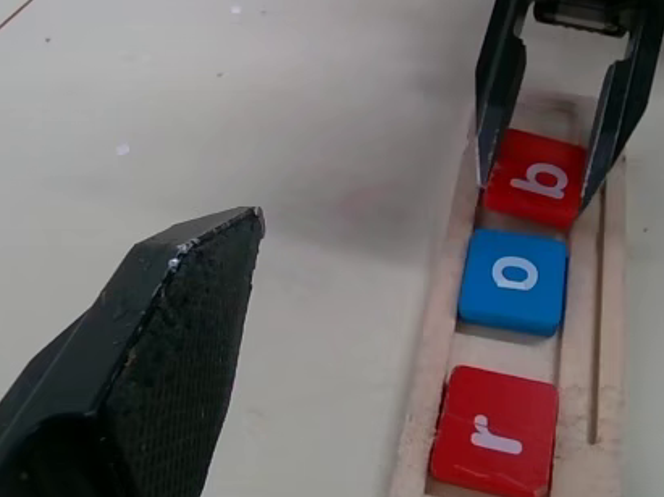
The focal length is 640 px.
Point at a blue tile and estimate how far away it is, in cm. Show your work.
Location: (514, 276)
Endpoints: (465, 273), (563, 289)
Apparent size = sqrt((563 - 465)^2 + (289 - 273)^2) = 99 px
Real size ≈ 3.1 cm
Distance = focal length * real size / apparent size = 640 * 3.1 / 99 = 20.0 cm
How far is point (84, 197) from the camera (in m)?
0.218
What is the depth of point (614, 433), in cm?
17.3
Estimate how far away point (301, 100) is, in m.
0.250
